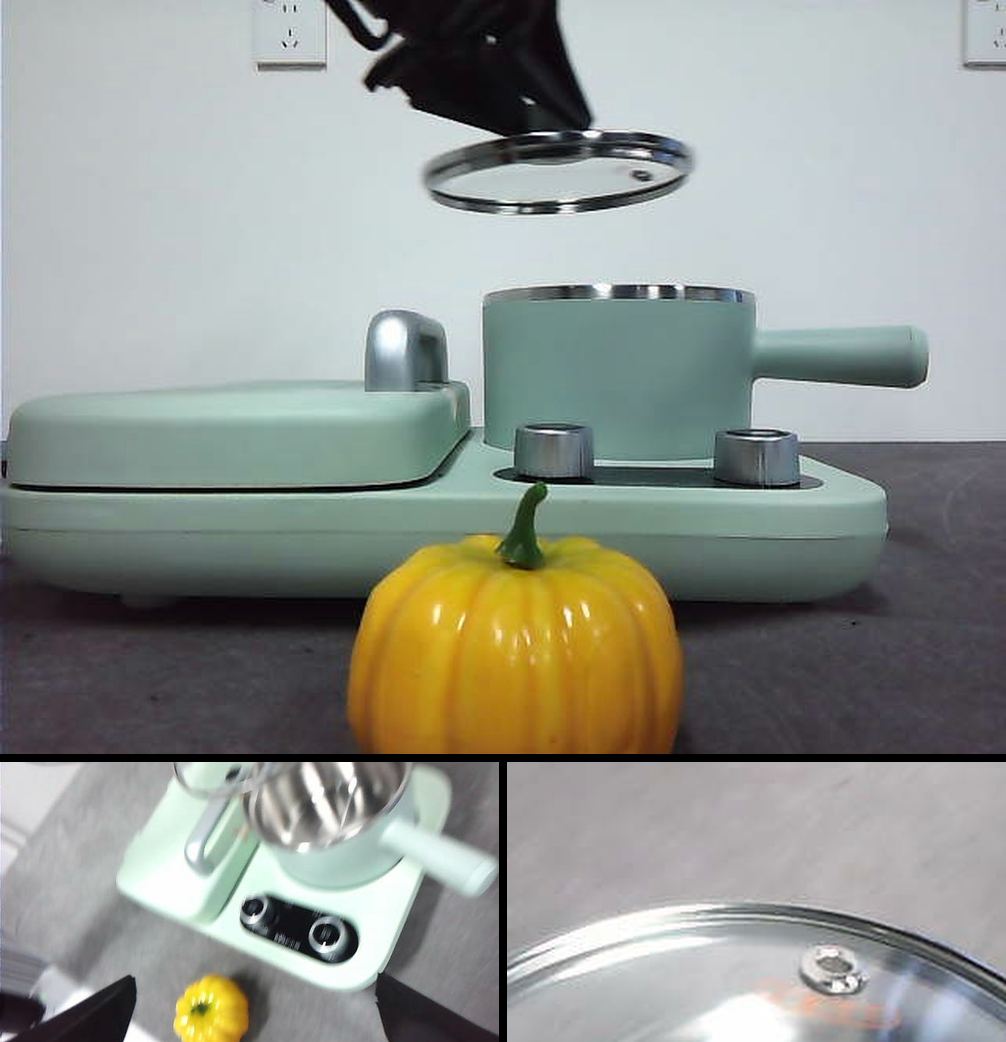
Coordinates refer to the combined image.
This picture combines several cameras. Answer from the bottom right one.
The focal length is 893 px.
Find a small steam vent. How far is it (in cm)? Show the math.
Position in the image: (833, 968)
Edges: (799, 971), (860, 971)
Size in pixels = 860 - 799 = 61 px
True size ≈ 1.2 cm
Distance from the camera = focal length * true size / size in pixels = 893 * 1.2 / 61 = 17.6 cm
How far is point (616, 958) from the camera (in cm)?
17.7
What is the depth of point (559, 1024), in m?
0.168
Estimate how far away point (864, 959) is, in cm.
17.9
